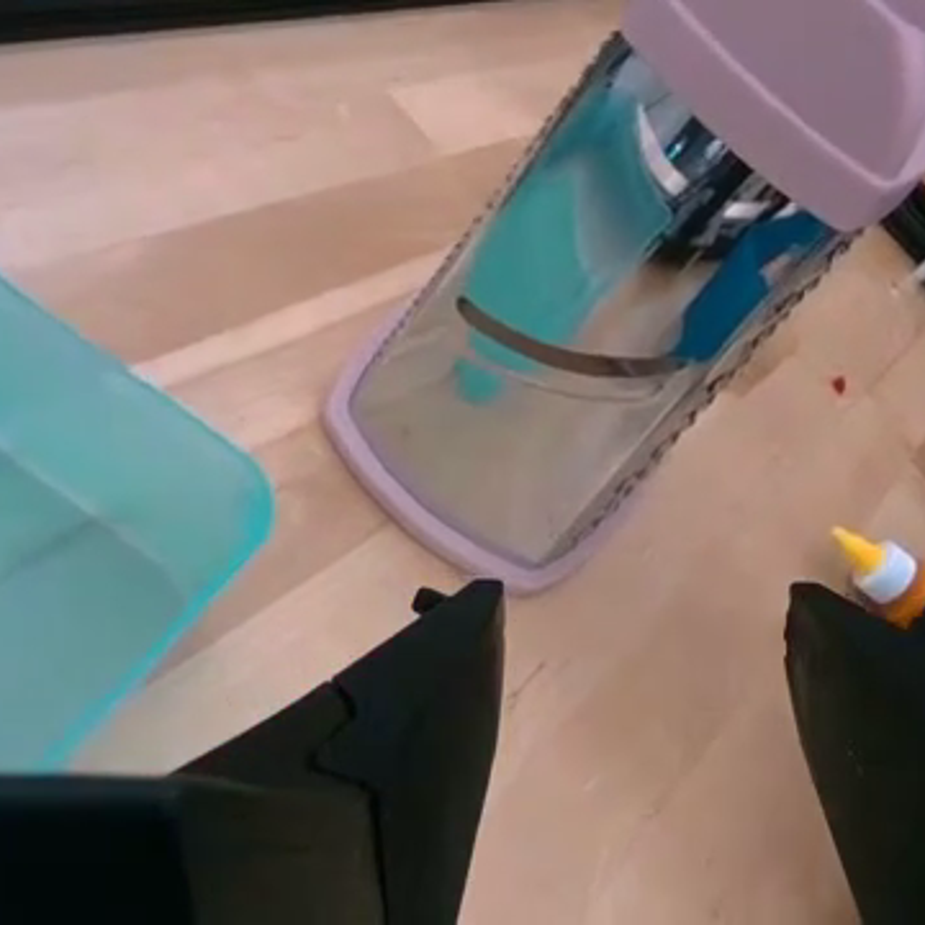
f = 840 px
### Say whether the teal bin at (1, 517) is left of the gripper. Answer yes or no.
Yes

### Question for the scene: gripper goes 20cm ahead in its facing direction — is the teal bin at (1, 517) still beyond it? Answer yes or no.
No

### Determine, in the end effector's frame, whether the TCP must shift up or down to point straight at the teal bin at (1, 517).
Down

